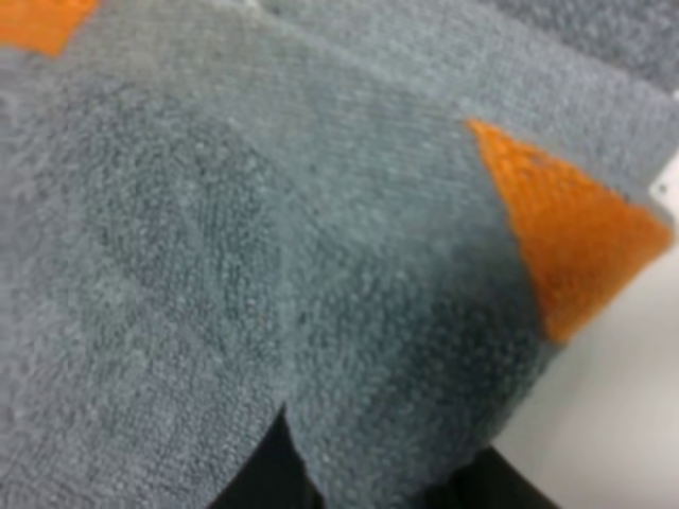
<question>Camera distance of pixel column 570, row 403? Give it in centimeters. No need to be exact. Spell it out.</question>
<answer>eighteen centimetres</answer>
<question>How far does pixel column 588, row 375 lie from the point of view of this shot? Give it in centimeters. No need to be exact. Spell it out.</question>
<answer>eighteen centimetres</answer>
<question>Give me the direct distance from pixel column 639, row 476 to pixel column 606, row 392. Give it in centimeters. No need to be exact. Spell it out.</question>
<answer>three centimetres</answer>
